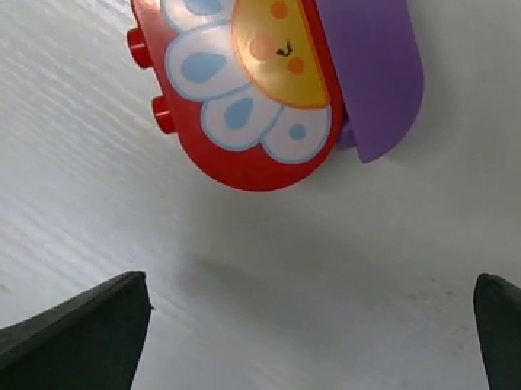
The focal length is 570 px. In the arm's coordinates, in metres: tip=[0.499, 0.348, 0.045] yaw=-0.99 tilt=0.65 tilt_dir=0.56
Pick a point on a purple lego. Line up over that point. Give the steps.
Purple lego: pixel (355, 8)
Spot straight below the gripper: (311, 262)
Gap right in the picture ≈ 0.011 m
Gap up in the picture ≈ 0.067 m
Picture right, in the arm's axes = (cos(yaw), sin(yaw)) = (cos(-0.99), sin(-0.99)) = (0.549, -0.836)
Picture up, in the arm's axes = (-sin(yaw), cos(yaw)) = (0.836, 0.549)
Move = gap right × picture right + gap up × picture up = 0.011 × (0.549, -0.836) + 0.067 × (0.836, 0.549) = (0.062, 0.028) m
Goal = tip + move = (0.499, 0.348) + (0.062, 0.028) = (0.561, 0.376) m
Length of the move = √(0.062² + 0.028²) = 0.068 m
Lined up already (within 0.02 m)? 0.068 ≥ 0.02, so no
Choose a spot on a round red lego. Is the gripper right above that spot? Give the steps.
Round red lego: pixel (235, 51)
Spot straight below the gripper: (311, 262)
Gap right in the picture ≈ -0.015 m
Gap up in the picture ≈ 0.059 m
Picture right, in the arm's axes = (cos(yaw), sin(yaw)) = (cos(-0.99), sin(-0.99)) = (0.549, -0.836)
Picture up, in the arm's axes = (-sin(yaw), cos(yaw)) = (0.836, 0.549)
Move = gap right × picture right + gap up × picture up = -0.015 × (0.549, -0.836) + 0.059 × (0.836, 0.549) = (0.041, 0.045) m
Goal = tip + move = (0.499, 0.348) + (0.041, 0.045) = (0.540, 0.393) m
Length of the move = √(0.041² + 0.045²) = 0.061 m
Lined up (within 0.02 m)? 0.061 ≥ 0.02, so no
